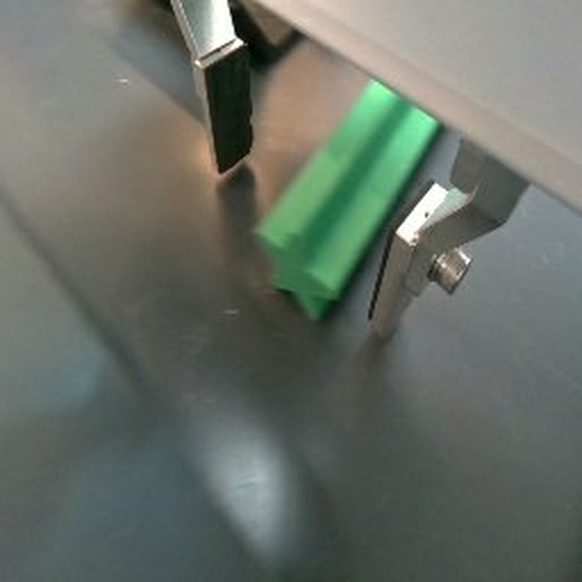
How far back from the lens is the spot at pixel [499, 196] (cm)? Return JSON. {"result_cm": 8.5}
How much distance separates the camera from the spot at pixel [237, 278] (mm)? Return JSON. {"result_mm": 149}
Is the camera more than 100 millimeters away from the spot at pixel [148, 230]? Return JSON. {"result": true}
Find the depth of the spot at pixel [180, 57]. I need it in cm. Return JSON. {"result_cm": 21.1}
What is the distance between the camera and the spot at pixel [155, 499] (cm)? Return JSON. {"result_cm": 10.1}
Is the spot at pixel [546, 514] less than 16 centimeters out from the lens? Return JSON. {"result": true}
